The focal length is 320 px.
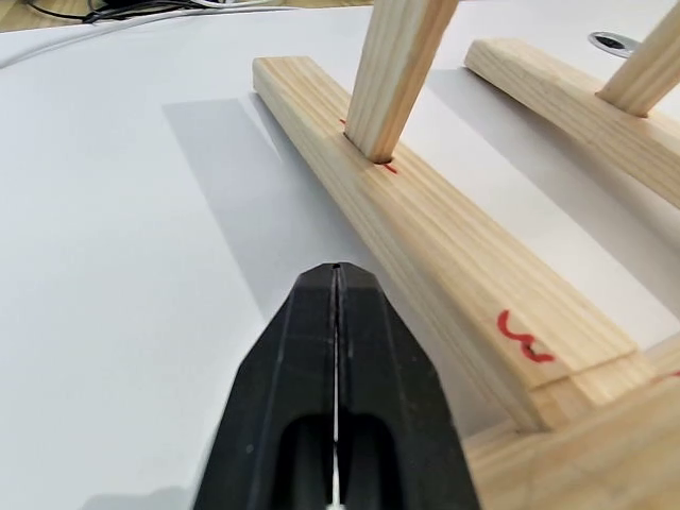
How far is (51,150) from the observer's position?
0.524ft

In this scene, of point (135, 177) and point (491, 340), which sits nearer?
point (491, 340)

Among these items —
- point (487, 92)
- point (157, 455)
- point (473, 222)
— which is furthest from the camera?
point (487, 92)

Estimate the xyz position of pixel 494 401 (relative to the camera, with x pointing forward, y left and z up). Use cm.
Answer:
(9.3, -4.5, -4.0)

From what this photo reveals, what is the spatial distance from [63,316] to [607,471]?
0.548ft

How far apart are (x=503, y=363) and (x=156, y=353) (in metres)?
0.108

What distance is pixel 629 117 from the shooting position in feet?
0.552

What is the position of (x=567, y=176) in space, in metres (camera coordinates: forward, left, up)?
(0.184, -0.131, 0.049)

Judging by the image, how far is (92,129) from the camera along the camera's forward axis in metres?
0.172

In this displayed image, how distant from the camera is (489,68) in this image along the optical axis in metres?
0.231

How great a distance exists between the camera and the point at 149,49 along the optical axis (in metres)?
0.230

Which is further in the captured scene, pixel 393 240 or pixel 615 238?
pixel 615 238

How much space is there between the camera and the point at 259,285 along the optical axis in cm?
12.6

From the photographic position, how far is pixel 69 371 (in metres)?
0.102

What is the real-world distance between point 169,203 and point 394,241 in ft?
0.341

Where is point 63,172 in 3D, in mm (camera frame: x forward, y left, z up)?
(152, 129, 43)

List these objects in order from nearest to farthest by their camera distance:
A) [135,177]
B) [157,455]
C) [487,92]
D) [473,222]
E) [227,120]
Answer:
[157,455] < [473,222] < [135,177] < [227,120] < [487,92]

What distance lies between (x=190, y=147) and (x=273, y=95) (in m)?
0.055

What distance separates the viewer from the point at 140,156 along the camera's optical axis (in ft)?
0.533

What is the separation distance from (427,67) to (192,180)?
0.375 ft

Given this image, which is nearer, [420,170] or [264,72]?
[420,170]

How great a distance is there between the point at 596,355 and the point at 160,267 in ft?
0.490

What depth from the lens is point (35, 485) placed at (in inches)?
3.30
